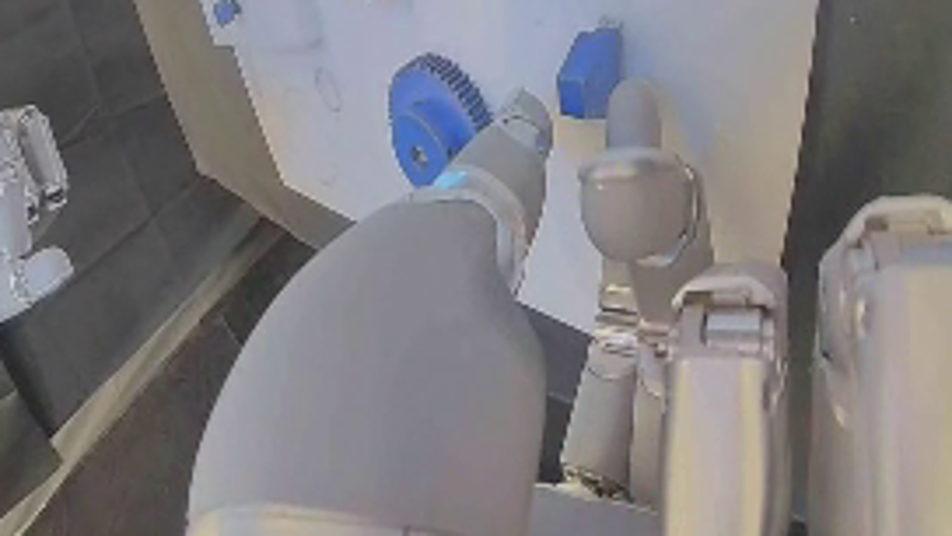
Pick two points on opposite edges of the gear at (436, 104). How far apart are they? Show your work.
Actual span: about 4.4 cm
Opposite edges: (394, 149), (464, 75)
Span in pixels = sqrt((464 - 394)^2 + (149 - 75)^2) = 102 px
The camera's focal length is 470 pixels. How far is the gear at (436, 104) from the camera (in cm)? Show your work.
Depth = focal length * actual span / span in pixels = 470 * 4.4 / 102 = 20.3 cm
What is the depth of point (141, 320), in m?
1.054
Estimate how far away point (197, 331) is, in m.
1.060
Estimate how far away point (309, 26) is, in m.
0.228
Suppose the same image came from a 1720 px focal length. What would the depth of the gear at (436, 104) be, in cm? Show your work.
Depth = focal length * actual span / span in pixels = 1720 * 4.4 / 102 = 74.2 cm
